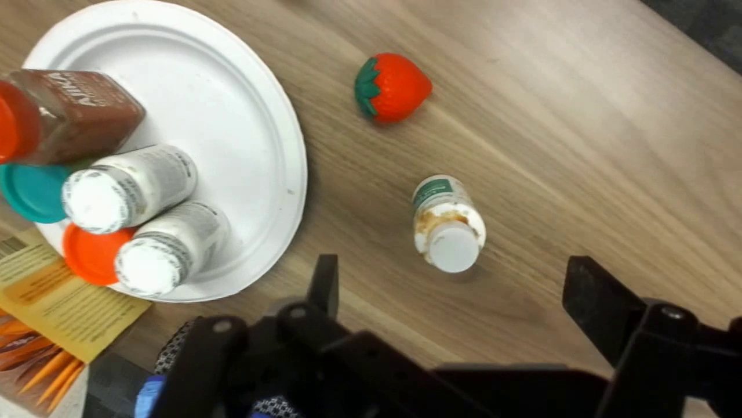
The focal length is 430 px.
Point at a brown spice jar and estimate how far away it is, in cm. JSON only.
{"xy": [82, 115], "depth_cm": 25.1}
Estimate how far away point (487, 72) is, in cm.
29.3
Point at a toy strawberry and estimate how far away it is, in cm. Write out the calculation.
Location: (400, 87)
Opposite edges: (364, 64), (412, 113)
Apparent span = √((412 − 364)² + (113 − 64)²) = 69 px
Physical span ≈ 4.3 cm
Depth = focal length × physical span ÷ apparent span = 430 × 4.3 ÷ 69 = 26.8 cm
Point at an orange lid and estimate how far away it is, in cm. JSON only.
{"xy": [96, 256], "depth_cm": 29.4}
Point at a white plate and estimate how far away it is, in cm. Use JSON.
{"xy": [250, 145], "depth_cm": 31.6}
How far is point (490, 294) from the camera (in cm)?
34.3
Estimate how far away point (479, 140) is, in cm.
30.7
